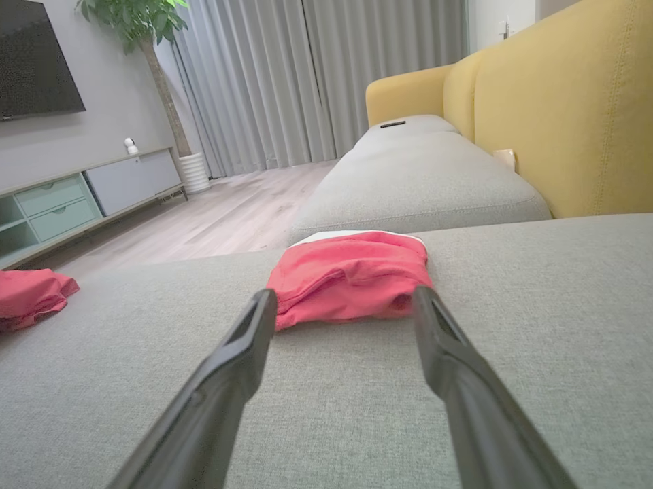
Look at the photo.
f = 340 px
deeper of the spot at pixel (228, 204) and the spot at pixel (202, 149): spot at pixel (202, 149)
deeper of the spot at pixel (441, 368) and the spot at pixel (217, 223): spot at pixel (217, 223)
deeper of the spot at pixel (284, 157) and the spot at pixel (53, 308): spot at pixel (284, 157)
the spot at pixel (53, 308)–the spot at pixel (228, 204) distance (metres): 2.4
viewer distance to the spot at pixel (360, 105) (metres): 3.8
